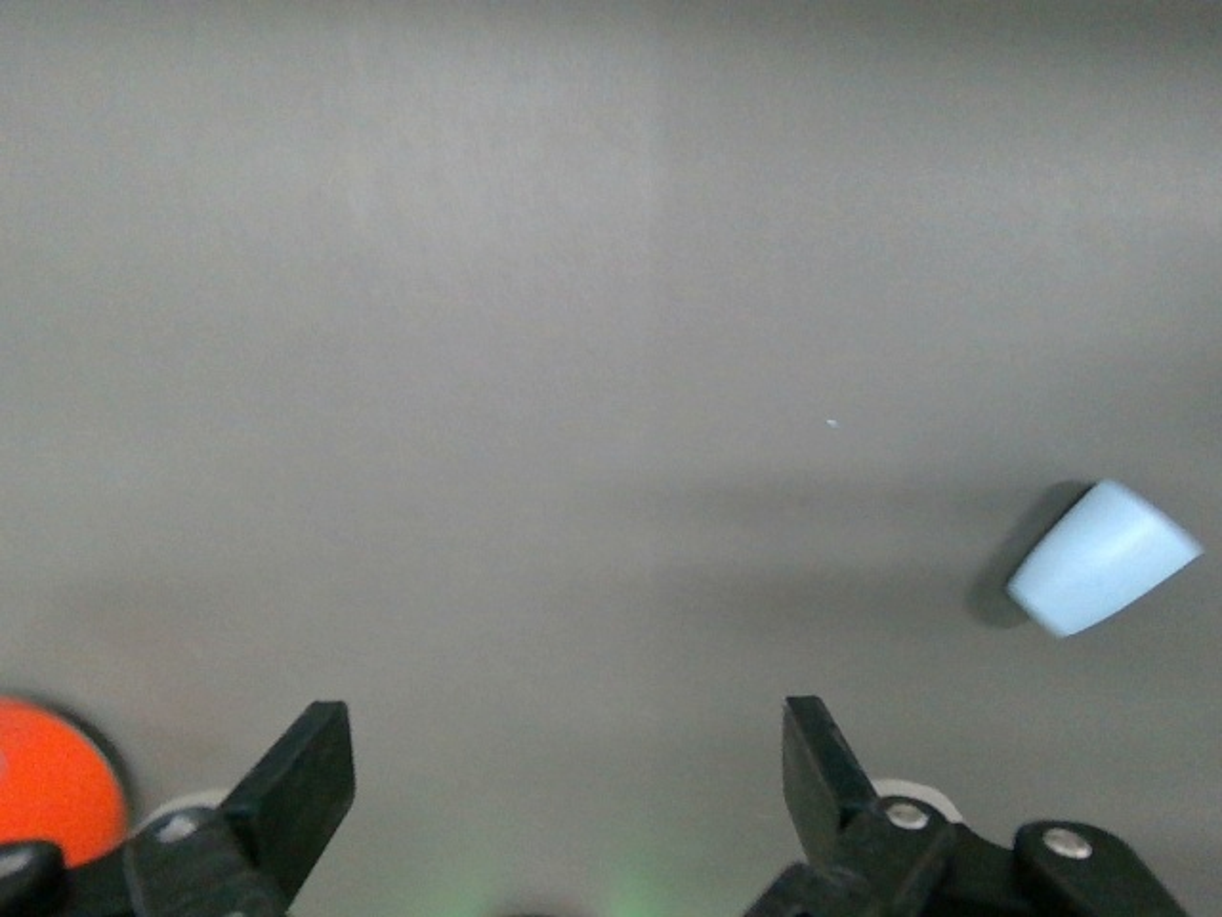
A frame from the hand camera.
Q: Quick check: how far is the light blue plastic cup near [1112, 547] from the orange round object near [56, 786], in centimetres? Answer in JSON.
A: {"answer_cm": 81.8}
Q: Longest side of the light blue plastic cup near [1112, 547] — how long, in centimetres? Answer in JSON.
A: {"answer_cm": 10.9}
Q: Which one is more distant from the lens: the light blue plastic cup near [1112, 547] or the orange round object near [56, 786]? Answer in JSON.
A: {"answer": "orange round object"}
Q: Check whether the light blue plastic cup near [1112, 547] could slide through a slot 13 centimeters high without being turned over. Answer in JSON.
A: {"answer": true}
